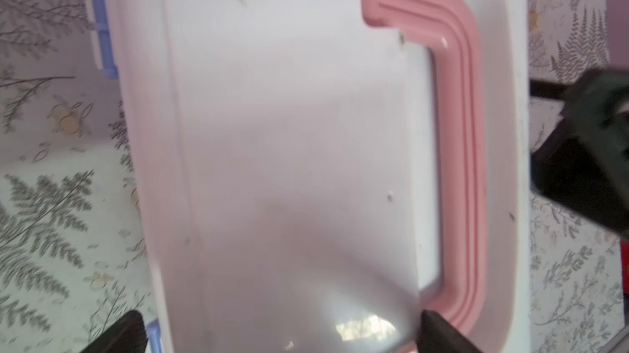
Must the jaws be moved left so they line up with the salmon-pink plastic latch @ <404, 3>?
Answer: Nope.
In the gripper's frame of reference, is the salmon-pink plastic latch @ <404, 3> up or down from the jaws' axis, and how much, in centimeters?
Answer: Up: 9.0 cm.
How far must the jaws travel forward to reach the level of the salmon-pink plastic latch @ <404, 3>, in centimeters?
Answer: 2.9 cm.
